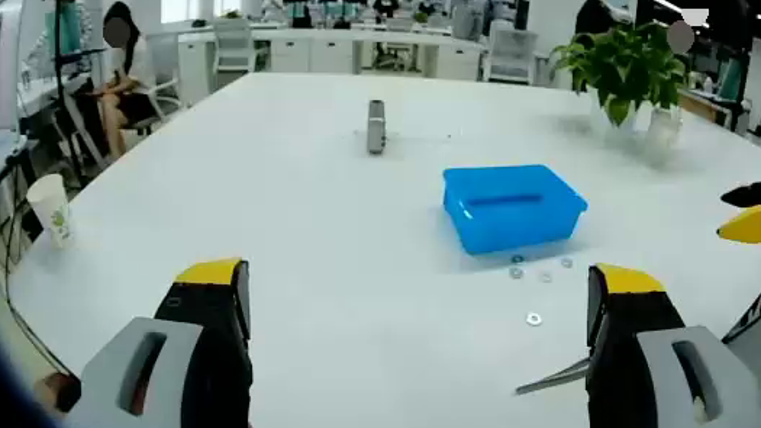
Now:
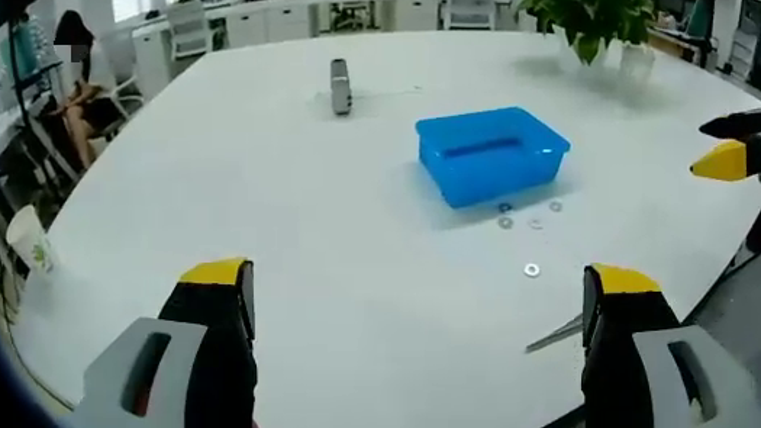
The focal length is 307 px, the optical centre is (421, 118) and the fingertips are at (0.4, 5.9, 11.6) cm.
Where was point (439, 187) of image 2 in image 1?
[459, 234]
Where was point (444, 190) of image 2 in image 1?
[462, 237]
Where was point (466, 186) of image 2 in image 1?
[484, 235]
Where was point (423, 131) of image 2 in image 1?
[450, 179]
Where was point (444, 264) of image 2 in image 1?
[453, 307]
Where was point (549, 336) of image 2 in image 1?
[542, 381]
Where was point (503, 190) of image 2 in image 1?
[520, 242]
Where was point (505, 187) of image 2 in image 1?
[521, 240]
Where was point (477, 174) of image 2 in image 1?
[496, 225]
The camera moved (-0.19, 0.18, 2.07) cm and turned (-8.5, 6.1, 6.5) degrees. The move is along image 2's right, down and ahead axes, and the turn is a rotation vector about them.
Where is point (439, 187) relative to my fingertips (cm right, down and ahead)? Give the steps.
In image 1: (459, 234)
Lens distortion: small
Corrected for the turn = (459, 234) rotated by (8.5, -6.1, -6.5) degrees = (435, 181)
Parallax in y = 181 - 187 = -6 px, too small to triangulate
Depth ~ 34.3 cm
Right of the camera ~ 2.1 cm
Down from the camera ~ 7.9 cm
From the fingertips = (right, down, depth) - fingertips = (2.1, 7.9, 34.3) - (0.4, 5.9, 11.6) = (1.7, 2.0, 22.7) cm
Between the fingers? no
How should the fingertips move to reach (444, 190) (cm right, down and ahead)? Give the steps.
In image 1: (462, 237)
Lens distortion: small
Corrected for the turn = (462, 237) rotated by (8.5, -6.1, -6.5) degrees = (438, 183)
Parallax in y = 183 - 190 = -7 px, too small to triangulate
Depth ~ 33.0 cm
Right of the camera ~ 2.5 cm
Down from the camera ~ 7.9 cm
From the fingertips = (right, down, depth) - fingertips = (2.5, 7.9, 33.0) - (0.4, 5.9, 11.6) = (2.1, 2.0, 21.4) cm
Between the fingers? no
